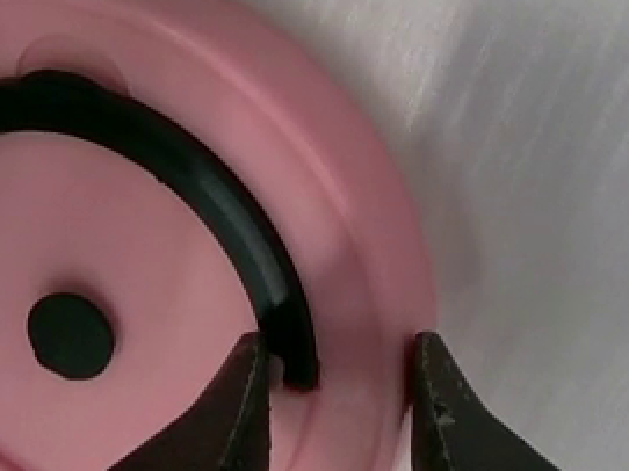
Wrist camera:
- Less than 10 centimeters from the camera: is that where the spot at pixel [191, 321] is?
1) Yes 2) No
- 2
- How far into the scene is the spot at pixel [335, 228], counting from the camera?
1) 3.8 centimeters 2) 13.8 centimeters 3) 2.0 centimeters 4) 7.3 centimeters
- 2
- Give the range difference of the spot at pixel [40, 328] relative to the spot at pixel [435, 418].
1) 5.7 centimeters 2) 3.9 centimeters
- 1
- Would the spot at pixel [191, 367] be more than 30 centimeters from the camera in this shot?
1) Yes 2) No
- 2
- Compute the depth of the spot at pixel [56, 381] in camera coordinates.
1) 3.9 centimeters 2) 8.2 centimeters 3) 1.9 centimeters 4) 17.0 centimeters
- 4
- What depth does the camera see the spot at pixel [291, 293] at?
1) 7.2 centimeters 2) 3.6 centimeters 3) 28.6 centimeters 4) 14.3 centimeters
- 4
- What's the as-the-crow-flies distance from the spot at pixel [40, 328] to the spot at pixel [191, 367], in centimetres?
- 2.9 centimeters
